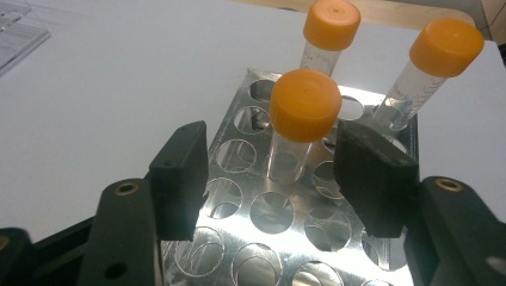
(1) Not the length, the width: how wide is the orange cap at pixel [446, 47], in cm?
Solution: Maybe 2.0 cm.
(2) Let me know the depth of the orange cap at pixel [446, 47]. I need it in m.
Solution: Estimated at 0.091 m.
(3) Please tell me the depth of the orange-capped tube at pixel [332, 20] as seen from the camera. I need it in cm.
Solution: I'd estimate 9.9 cm.
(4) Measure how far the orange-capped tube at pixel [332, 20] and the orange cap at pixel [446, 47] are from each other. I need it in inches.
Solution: approx 1.6 in
